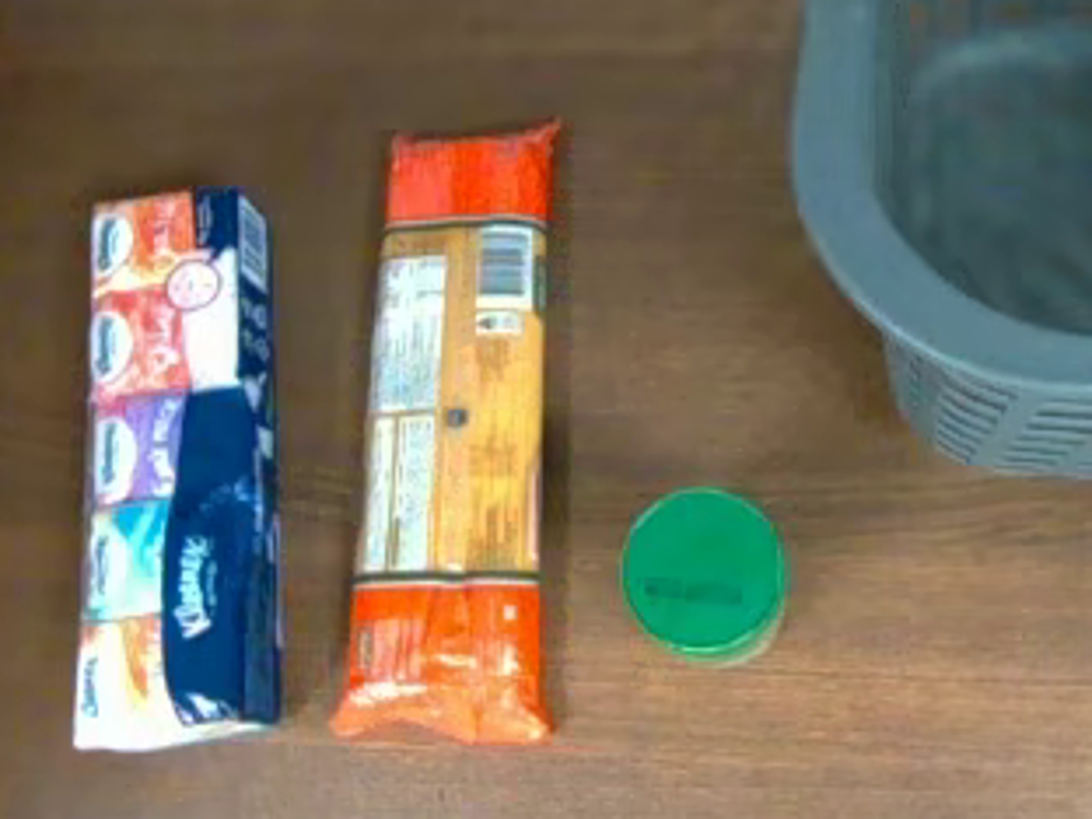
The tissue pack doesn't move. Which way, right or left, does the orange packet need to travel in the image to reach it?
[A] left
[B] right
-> [A] left
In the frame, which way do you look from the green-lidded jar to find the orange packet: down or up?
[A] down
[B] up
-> [B] up
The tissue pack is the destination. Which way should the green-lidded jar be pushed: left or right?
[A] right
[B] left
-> [B] left
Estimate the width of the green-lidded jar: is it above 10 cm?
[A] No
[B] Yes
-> [A] No
